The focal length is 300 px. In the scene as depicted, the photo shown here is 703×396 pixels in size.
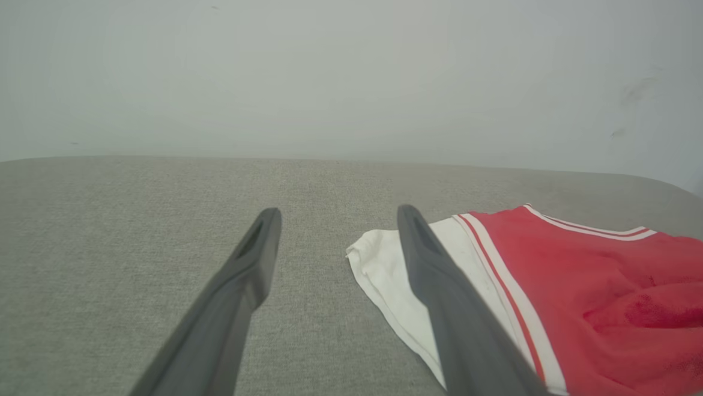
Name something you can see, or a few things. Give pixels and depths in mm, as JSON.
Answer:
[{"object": "pale wall", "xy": [355, 70], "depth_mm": 496}, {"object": "garment", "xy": [600, 292], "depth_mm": 204}]

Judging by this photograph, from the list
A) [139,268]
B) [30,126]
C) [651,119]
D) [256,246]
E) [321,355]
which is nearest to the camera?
[256,246]

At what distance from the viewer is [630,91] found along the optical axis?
0.59 metres

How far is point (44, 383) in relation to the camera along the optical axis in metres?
0.14

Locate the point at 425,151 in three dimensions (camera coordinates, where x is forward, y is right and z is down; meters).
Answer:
(0.601, 0.150, -0.096)

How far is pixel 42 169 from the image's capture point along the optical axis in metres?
0.31

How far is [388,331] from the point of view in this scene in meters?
0.19

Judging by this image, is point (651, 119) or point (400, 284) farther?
point (651, 119)

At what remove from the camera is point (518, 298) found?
0.670 feet

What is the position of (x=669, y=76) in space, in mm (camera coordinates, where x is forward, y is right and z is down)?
(589, 687, -263)

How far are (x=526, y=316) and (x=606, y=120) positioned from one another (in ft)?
2.21

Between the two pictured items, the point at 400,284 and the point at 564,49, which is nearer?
the point at 400,284

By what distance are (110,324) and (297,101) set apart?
1.380 ft

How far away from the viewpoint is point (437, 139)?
0.59 m

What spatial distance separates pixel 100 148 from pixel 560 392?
0.69 meters

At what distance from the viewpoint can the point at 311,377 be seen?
0.522 feet

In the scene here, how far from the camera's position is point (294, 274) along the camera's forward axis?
21.5 centimetres

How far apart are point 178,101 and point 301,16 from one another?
9.67 inches
